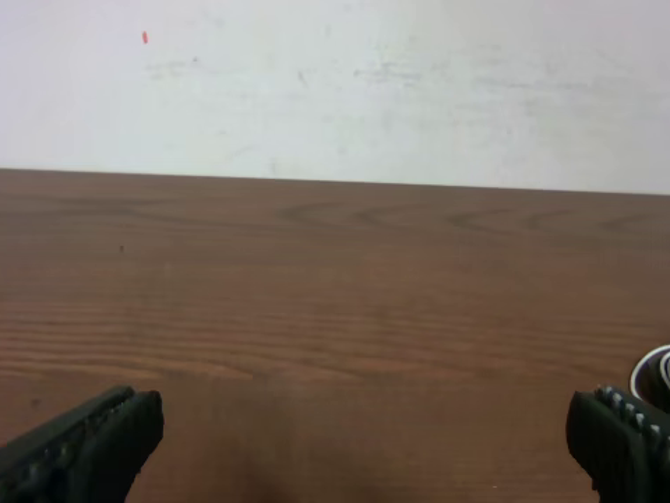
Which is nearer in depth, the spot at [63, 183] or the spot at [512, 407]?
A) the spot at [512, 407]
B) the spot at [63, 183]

A

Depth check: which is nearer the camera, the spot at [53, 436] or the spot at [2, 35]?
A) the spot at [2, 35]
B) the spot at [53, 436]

B

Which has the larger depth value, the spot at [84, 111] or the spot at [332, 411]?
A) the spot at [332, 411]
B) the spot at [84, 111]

B

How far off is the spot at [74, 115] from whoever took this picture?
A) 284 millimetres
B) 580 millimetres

B

